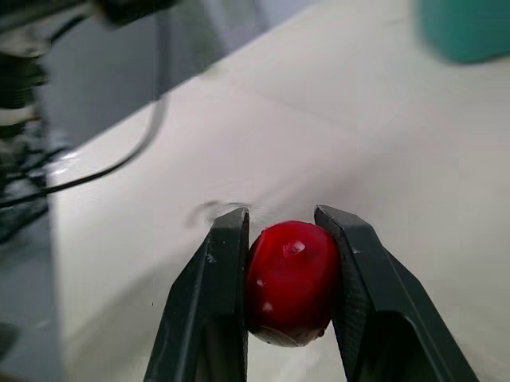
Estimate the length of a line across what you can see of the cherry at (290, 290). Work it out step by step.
Real size ≈ 2.9 cm
Edge pixels: (283, 345), (300, 221)
Apparent size = √((300 − 283)² + (345 − 221)²) = 125 px
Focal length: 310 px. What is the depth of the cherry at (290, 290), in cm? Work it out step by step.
Depth = focal length × real size ÷ apparent size = 310 × 2.9 ÷ 125 = 7.2 cm
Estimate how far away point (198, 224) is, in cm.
34.8
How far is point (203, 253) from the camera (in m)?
0.069
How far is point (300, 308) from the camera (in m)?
0.067
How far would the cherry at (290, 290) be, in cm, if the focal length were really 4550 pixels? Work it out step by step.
Depth = focal length × real size ÷ apparent size = 4550 × 2.9 ÷ 125 = 105.6 cm
